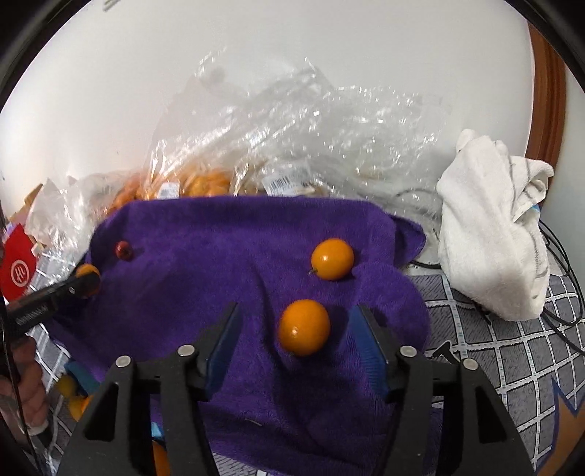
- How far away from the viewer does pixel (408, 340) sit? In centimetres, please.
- 11 cm
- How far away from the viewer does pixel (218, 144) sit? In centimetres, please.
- 29 cm
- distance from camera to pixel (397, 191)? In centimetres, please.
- 25 cm
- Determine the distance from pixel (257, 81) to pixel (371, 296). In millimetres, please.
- 315 mm
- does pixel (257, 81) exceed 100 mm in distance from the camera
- Yep
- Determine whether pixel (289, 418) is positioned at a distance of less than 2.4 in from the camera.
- Nope
